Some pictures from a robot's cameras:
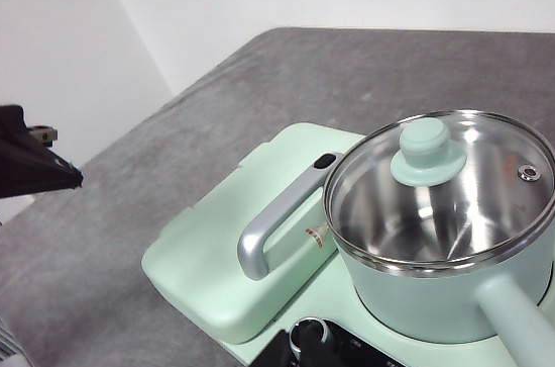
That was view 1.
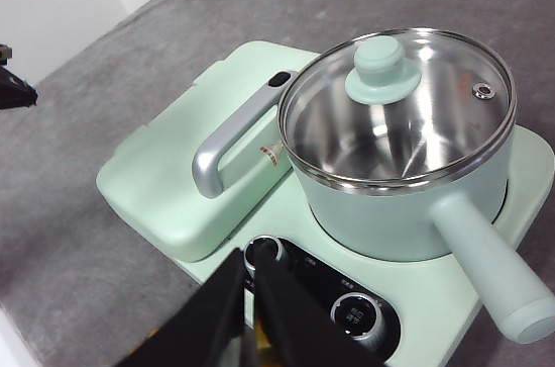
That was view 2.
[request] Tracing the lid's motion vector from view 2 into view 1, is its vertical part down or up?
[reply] Down.
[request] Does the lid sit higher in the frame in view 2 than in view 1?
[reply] Yes.
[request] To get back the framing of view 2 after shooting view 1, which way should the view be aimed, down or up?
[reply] Down.
